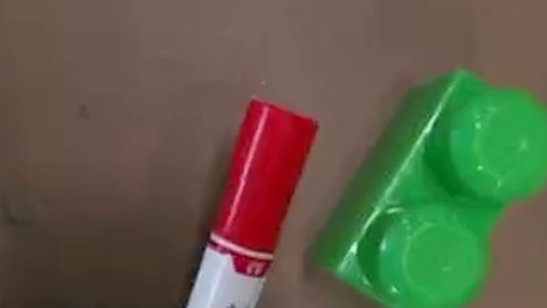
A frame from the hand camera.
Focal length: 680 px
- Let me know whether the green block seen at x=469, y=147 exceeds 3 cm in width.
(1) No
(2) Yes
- 2
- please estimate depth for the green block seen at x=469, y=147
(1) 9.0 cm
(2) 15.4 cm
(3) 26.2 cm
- 2
